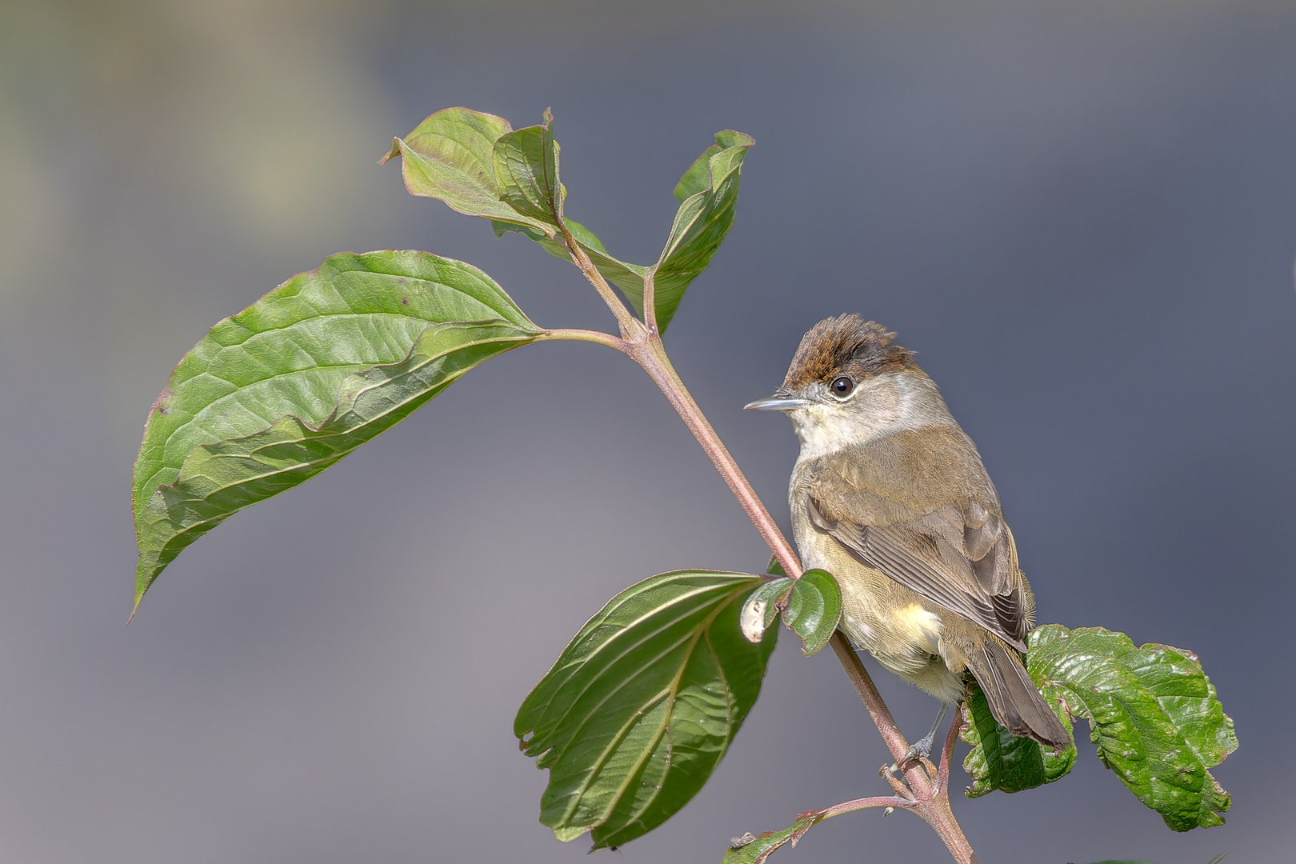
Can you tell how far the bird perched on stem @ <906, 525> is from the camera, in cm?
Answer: 32.5 centimeters
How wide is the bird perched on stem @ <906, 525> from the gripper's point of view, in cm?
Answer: 5.1 centimeters
